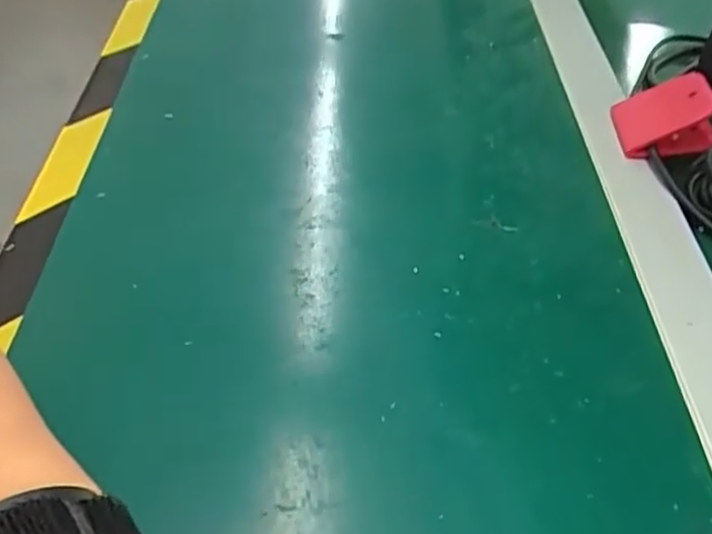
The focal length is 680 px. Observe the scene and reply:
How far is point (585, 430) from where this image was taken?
10.65 inches

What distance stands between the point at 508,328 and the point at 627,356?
5.4 centimetres

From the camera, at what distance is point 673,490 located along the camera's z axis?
0.834 ft

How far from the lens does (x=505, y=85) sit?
44.1 cm

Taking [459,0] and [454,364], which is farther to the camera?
[459,0]

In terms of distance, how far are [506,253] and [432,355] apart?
7.8 cm

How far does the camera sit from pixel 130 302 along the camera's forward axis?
22.64 inches

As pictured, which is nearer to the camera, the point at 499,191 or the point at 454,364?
the point at 454,364

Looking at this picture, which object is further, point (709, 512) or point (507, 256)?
point (507, 256)

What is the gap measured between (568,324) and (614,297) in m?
0.033

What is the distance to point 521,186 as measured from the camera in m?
0.378

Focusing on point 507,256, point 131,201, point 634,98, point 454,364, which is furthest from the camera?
point 131,201

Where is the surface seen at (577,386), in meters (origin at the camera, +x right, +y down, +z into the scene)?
(0.094, 0.051, 0.285)

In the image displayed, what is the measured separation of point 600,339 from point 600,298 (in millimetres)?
26

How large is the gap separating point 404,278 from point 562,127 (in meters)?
0.163

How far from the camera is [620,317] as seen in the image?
0.314 metres

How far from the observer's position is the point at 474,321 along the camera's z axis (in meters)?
0.307

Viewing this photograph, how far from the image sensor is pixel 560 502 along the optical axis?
0.813 feet

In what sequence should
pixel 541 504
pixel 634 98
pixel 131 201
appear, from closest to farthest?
pixel 541 504 → pixel 634 98 → pixel 131 201

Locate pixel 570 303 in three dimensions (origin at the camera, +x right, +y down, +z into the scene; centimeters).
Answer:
(10.1, 1.7, 31.7)

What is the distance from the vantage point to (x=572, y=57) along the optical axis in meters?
0.600

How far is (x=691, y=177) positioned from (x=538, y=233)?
10.3 cm

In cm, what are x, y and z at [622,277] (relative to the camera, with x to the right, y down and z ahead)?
(13.3, 0.5, 33.5)
